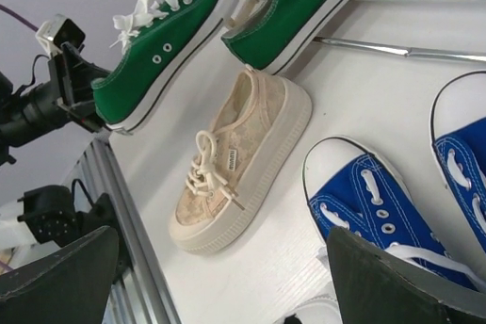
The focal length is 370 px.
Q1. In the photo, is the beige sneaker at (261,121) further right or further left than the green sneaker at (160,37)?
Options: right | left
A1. right

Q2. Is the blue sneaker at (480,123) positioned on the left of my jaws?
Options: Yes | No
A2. No

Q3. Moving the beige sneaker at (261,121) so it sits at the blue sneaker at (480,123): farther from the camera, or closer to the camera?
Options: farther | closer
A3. closer

